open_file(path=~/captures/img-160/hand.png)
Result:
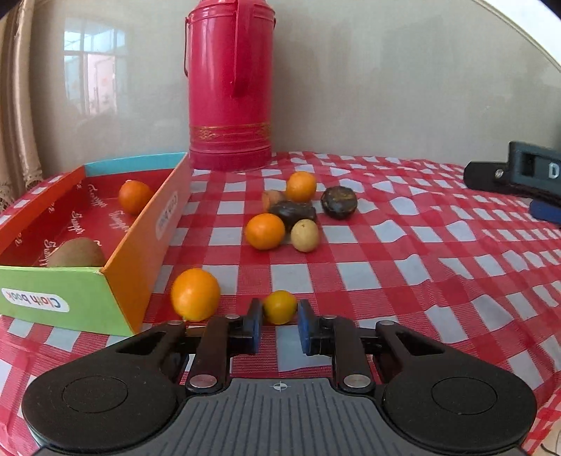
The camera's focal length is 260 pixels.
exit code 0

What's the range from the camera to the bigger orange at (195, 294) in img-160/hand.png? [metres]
0.152 metres
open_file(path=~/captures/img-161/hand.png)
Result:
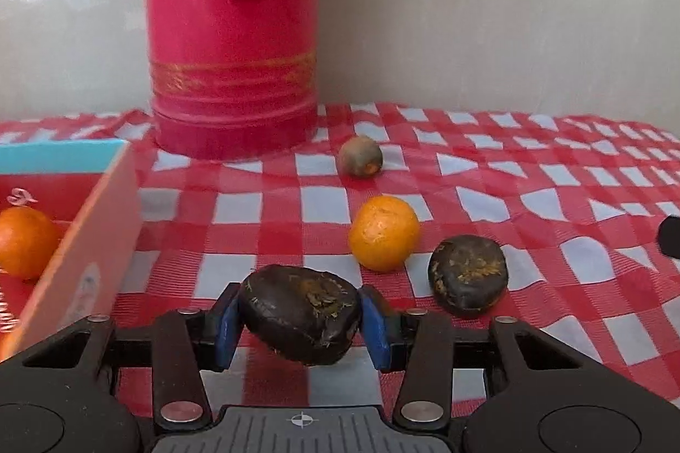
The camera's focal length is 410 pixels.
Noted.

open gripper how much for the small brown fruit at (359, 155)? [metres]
0.033 metres
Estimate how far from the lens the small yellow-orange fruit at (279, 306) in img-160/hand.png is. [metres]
0.142 metres
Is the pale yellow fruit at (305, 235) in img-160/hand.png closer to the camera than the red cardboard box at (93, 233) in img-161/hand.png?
No
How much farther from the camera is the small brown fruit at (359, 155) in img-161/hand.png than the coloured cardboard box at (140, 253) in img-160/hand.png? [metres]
0.129 metres
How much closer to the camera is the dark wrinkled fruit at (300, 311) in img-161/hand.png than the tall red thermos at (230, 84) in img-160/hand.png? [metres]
0.210 metres
